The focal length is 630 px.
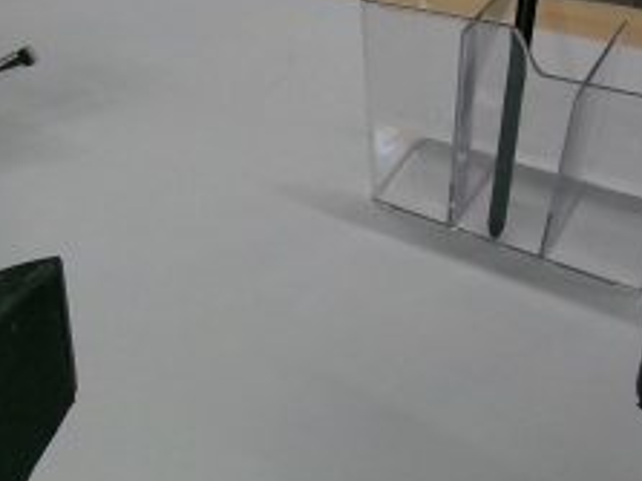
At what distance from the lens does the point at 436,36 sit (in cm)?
22.4

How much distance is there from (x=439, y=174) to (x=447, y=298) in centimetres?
5.2

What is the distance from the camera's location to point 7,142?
0.373 metres

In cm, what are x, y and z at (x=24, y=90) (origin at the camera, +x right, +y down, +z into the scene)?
(-20.2, -10.2, 41.8)

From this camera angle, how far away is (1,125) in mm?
388

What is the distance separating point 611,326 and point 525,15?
0.407 feet

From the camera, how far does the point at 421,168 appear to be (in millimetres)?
270

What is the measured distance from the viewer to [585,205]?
23.5 centimetres

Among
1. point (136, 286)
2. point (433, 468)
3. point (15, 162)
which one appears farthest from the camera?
point (15, 162)

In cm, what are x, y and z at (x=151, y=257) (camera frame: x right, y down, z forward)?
(-7.9, 0.8, 28.9)

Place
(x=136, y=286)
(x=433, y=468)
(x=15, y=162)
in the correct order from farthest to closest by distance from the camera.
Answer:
1. (x=15, y=162)
2. (x=136, y=286)
3. (x=433, y=468)

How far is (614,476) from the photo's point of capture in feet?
0.653

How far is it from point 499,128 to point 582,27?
62mm

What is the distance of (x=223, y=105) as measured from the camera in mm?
379

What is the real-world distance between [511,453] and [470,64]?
0.134 m

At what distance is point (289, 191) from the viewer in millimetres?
314

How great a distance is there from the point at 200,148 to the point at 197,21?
0.165 metres

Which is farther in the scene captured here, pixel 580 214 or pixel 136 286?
pixel 136 286

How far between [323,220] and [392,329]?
0.072 metres

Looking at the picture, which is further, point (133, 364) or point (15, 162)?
point (15, 162)

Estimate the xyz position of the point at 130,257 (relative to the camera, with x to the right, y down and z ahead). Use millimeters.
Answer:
(-89, 8, 290)

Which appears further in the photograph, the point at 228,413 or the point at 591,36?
the point at 591,36

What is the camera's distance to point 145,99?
392mm
